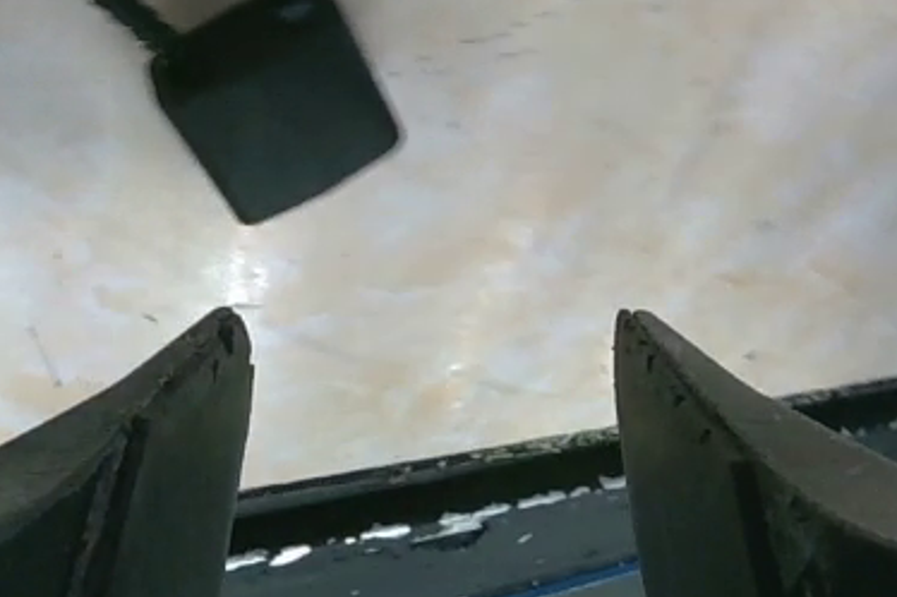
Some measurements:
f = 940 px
The z-distance from the camera to the black tag is 5.8 in.
The black tag has a width of 1.2 in.
